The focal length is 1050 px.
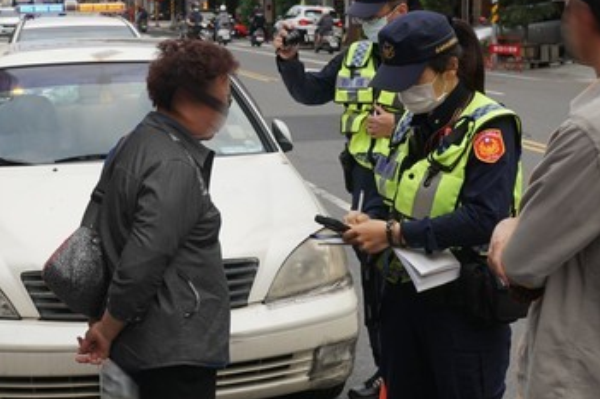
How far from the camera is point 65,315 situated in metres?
4.02

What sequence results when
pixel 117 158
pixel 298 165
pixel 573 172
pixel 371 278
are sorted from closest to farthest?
pixel 573 172
pixel 117 158
pixel 371 278
pixel 298 165

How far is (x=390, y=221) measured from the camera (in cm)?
316

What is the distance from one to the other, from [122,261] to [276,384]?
159 centimetres

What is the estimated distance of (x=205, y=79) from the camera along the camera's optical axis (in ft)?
9.54

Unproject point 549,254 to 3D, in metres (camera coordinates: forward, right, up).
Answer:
(2.20, 0.52, -0.11)

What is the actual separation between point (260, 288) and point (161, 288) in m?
1.38

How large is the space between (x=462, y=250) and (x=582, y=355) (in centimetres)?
95

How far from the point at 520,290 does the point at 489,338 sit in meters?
0.83

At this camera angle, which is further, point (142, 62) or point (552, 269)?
point (142, 62)

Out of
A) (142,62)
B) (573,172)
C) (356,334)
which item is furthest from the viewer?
(142,62)

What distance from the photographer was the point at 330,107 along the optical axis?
18162 mm

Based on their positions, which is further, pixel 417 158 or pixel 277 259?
pixel 277 259

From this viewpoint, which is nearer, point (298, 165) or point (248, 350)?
point (248, 350)

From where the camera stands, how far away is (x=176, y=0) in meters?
79.0

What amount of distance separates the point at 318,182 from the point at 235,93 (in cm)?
516

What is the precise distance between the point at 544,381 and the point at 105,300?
1.23m

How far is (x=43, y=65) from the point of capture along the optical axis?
5.85m

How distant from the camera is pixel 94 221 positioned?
2.92 metres

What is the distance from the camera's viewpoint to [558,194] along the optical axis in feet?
7.09

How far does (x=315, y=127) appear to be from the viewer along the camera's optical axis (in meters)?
15.4

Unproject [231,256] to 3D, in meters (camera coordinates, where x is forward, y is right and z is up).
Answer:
(4.17, -0.27, -0.22)

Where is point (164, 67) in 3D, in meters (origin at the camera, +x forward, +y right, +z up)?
(2.91, -0.38, 0.37)
